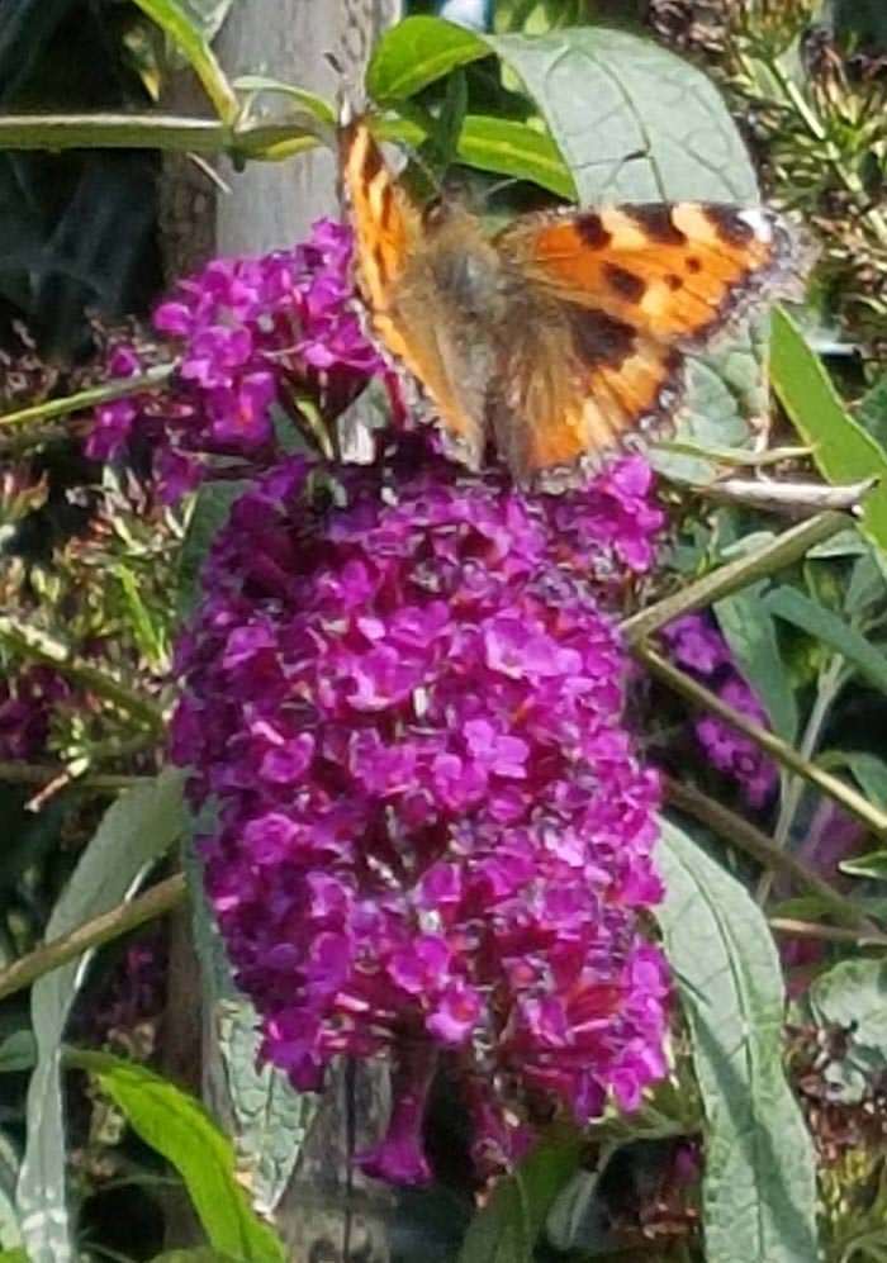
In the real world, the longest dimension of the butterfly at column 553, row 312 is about 0.046 m.
